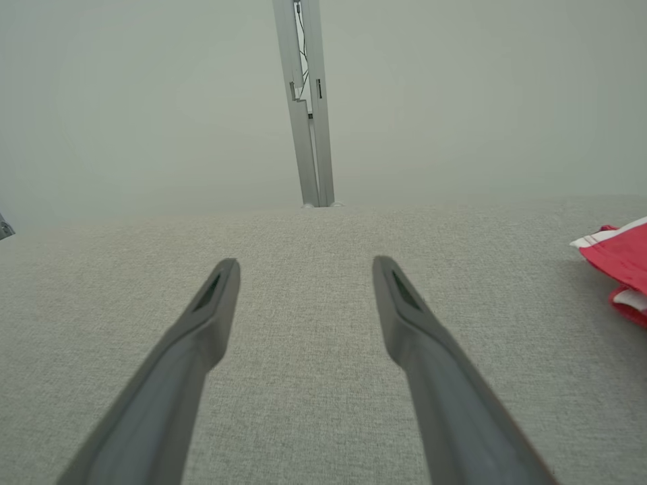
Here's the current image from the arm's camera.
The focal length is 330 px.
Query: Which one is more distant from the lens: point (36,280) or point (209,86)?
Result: point (209,86)
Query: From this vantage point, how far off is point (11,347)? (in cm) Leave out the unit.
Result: 27.0
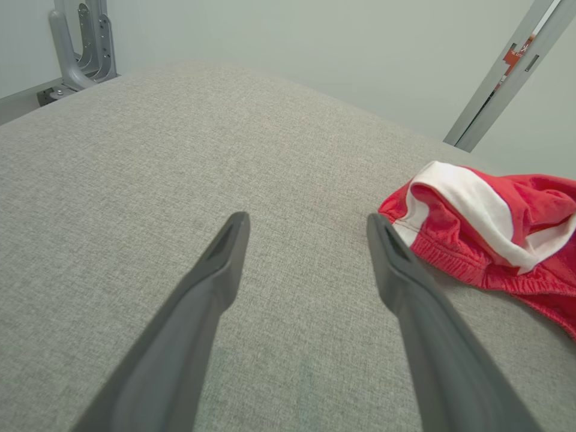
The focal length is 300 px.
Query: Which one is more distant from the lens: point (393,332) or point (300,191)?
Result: point (300,191)
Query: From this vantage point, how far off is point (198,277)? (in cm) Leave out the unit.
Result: 7.8
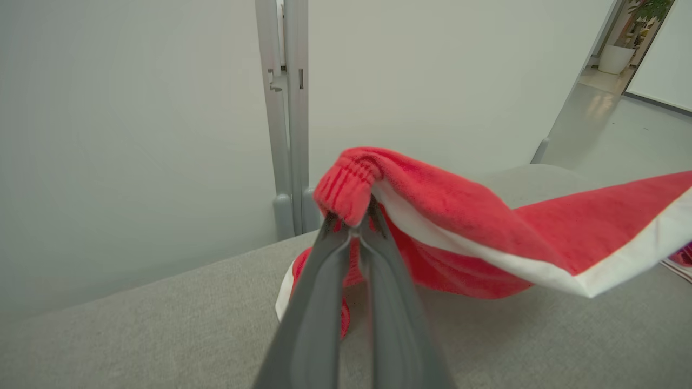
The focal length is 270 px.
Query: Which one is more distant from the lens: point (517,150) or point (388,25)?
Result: point (517,150)
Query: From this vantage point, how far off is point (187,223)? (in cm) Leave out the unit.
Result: 51.8
